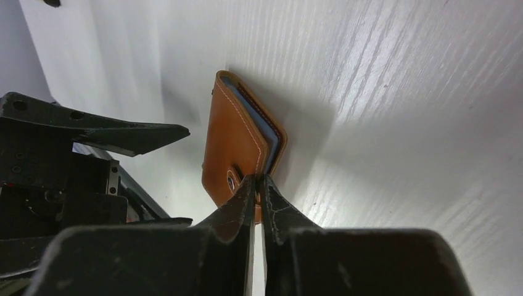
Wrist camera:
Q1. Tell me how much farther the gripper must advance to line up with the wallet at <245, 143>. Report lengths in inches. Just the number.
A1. 0.8

